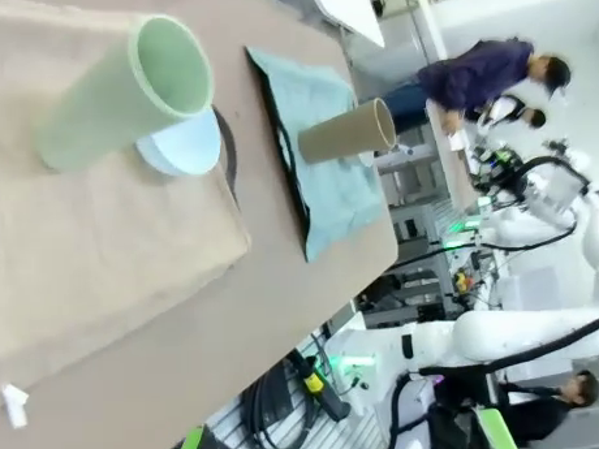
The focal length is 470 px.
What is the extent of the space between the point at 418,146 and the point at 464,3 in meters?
1.699

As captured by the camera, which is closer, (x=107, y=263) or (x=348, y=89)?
(x=107, y=263)

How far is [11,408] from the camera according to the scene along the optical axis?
12.18 inches

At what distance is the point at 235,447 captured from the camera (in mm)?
730

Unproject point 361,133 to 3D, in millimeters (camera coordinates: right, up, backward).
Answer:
(103, 154, -785)

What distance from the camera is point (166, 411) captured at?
455 mm

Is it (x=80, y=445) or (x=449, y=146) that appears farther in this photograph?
(x=449, y=146)

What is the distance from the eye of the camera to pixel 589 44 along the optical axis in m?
3.779

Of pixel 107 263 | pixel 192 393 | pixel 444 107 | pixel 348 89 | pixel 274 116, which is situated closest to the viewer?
pixel 107 263

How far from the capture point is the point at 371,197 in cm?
107.3

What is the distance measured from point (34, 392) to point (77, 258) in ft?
0.414

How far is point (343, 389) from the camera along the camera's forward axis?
3.447ft

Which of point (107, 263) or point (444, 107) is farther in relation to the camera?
point (444, 107)

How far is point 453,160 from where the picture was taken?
245.6 cm

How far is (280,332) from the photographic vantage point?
2.194 feet

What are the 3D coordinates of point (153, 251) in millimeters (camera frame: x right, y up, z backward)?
(-153, -27, -478)

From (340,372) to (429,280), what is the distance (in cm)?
202.0

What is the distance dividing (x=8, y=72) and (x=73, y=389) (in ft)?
0.969

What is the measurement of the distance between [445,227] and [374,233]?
1588mm

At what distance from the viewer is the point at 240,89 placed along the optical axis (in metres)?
0.718

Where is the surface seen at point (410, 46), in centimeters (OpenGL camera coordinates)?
(96.5, 158.3, -390.3)

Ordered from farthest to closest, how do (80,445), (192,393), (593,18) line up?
(593,18), (192,393), (80,445)

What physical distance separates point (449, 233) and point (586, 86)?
2761 mm
